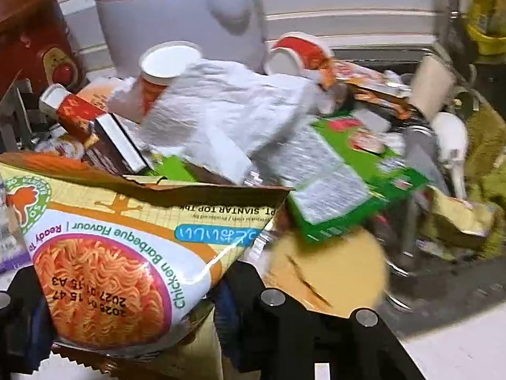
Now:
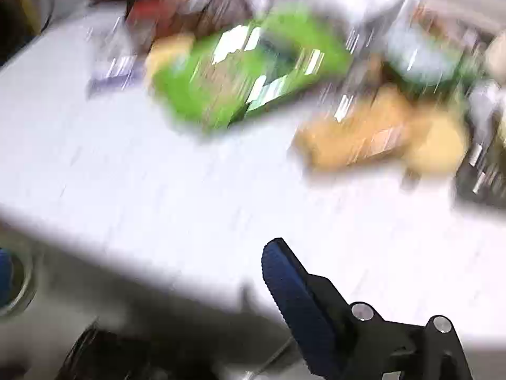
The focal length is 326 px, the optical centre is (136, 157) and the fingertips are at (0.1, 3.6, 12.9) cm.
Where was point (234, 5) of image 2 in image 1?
[107, 162]
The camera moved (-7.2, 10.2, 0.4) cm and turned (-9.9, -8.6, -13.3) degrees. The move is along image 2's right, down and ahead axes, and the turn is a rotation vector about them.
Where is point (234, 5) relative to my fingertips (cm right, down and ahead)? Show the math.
In image 1: (107, 162)
Lens distortion: too large to triangulate
Depth by eye: about 26.7 cm
Right of the camera: about 9.0 cm
Down from the camera: about -14.0 cm
From the fingertips = (right, down, depth) - fingertips = (9.0, -14.0, 26.7) - (0.1, 3.6, 12.9) = (8.9, -17.6, 13.8) cm
Between the fingers? no
